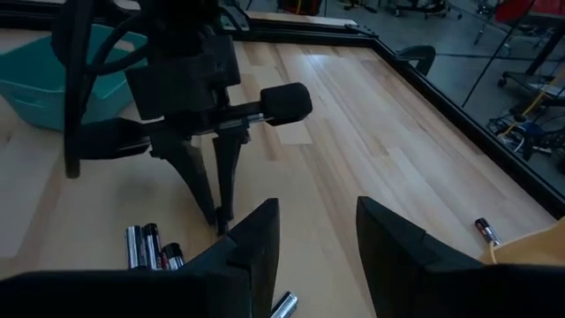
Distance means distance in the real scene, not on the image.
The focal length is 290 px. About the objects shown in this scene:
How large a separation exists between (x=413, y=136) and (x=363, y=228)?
1.178 feet

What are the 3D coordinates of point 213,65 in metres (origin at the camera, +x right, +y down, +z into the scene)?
(-0.044, -0.058, 0.177)

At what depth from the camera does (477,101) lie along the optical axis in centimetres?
252.1

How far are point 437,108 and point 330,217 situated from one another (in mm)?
328

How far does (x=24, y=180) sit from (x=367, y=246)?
1.001ft

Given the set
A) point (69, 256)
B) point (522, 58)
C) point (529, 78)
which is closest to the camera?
point (69, 256)

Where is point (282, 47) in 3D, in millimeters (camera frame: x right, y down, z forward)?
(-6, -221, 560)

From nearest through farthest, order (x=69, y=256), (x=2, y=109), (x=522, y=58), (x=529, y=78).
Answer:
(x=69, y=256)
(x=2, y=109)
(x=529, y=78)
(x=522, y=58)

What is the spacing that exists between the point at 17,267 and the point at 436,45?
3944 millimetres

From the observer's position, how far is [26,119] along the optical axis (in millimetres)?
288

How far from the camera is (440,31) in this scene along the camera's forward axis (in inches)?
149.72

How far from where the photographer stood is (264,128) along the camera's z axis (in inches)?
14.38

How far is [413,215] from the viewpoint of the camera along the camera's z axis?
300mm

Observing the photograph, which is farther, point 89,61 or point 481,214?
point 89,61

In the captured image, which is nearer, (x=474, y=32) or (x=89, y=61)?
(x=89, y=61)

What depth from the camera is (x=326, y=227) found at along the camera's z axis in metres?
0.270

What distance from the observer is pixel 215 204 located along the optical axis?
0.270 metres

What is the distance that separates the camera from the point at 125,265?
0.215 m

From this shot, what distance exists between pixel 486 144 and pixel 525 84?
3097 millimetres

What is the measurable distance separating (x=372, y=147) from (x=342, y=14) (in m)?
3.735

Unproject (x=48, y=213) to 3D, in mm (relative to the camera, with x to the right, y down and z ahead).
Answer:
(-196, 44, 234)

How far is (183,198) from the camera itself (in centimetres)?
26.7

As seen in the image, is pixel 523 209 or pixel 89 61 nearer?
pixel 523 209
